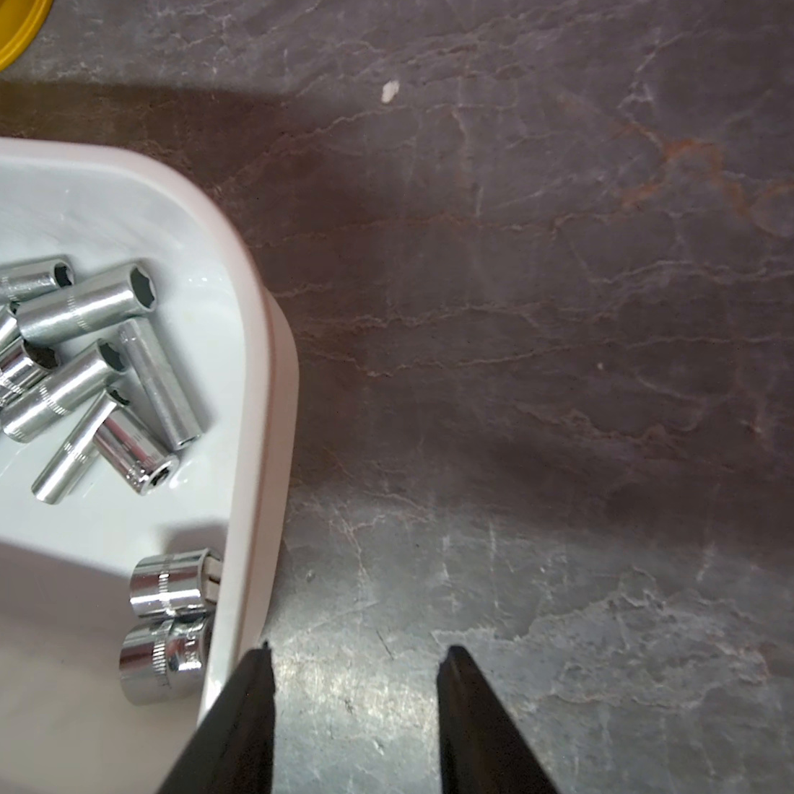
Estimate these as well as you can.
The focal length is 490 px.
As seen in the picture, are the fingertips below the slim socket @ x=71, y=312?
yes
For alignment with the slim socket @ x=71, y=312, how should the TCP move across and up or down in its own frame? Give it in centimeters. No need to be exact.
left 10 / up 4
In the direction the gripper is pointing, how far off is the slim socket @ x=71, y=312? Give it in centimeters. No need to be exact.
11
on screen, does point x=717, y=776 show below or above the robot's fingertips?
below
